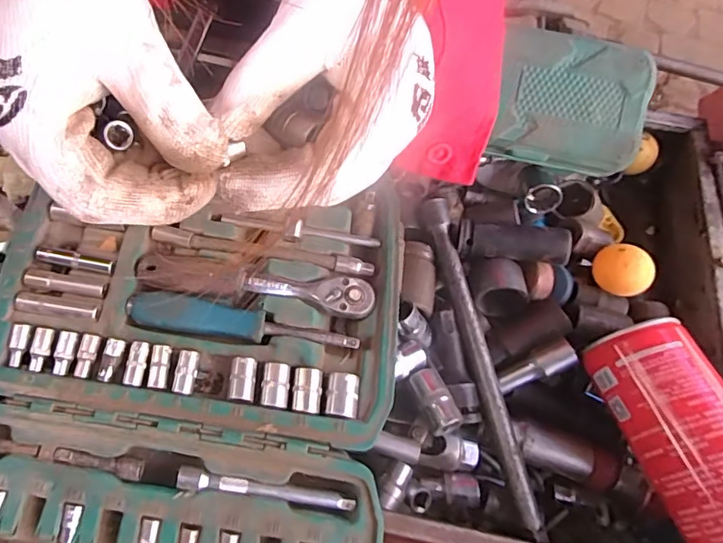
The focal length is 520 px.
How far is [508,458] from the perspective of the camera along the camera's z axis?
380 mm

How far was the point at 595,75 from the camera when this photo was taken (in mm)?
409

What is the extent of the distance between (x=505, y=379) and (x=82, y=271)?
30.4 cm

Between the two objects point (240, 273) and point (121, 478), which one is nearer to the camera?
point (121, 478)

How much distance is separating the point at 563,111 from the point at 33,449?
42.3cm

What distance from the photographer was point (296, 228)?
1.164 ft

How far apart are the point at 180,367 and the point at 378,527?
143 millimetres

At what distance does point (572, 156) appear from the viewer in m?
0.416

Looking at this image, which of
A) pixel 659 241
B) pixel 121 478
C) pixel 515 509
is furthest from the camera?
pixel 659 241

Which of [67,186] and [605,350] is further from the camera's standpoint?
[605,350]

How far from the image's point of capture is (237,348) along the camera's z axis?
0.320 m

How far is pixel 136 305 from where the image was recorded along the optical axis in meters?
0.311

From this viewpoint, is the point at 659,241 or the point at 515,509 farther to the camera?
the point at 659,241

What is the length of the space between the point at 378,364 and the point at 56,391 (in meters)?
0.192

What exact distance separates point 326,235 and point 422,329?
10.4 centimetres

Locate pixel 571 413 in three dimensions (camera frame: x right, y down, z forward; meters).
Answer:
(0.146, 0.099, 0.417)

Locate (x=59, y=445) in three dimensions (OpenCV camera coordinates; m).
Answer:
(-0.171, 0.098, 0.279)

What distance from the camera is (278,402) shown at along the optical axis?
12.24 inches

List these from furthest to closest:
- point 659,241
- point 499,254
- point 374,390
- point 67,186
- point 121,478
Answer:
point 659,241 → point 499,254 → point 374,390 → point 121,478 → point 67,186

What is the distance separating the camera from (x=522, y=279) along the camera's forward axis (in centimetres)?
42.7

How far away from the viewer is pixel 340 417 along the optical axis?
315mm

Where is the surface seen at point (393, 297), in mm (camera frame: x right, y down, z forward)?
(18, 15, 348)

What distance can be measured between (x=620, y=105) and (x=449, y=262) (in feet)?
0.561
